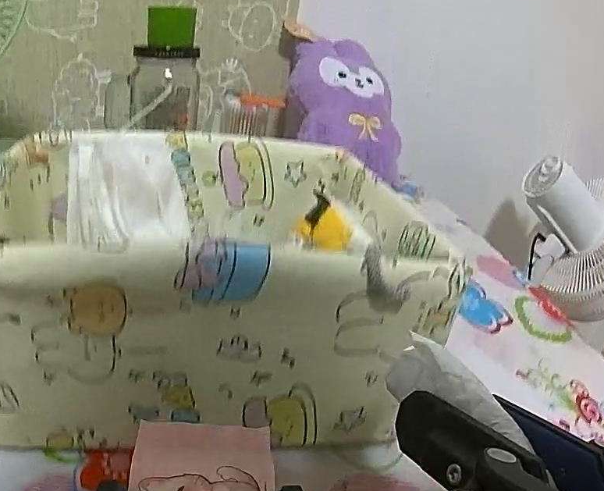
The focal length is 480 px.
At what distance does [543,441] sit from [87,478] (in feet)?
0.544

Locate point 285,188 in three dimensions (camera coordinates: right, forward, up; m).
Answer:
(-0.009, 0.293, 0.035)

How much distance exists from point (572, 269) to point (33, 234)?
0.785 metres

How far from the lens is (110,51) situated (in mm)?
560

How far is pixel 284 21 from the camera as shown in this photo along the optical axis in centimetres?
61.1

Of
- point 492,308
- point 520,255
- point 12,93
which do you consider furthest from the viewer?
point 520,255

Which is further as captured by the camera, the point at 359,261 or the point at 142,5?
the point at 142,5

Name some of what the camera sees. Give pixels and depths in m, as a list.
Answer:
- white packet [126, 201]: 0.193 m

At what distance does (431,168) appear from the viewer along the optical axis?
799mm

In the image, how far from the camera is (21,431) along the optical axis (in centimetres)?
15.3

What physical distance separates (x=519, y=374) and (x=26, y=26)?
25.38 inches

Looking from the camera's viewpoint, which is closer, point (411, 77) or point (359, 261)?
point (359, 261)

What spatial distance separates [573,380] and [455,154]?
559 mm

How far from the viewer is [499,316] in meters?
0.359

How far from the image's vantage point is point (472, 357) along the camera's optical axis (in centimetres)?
29.7

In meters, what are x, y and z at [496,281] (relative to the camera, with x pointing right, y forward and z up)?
(0.181, 0.422, -0.024)

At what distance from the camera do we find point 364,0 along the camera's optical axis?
638 mm

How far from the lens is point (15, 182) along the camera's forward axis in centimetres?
20.8
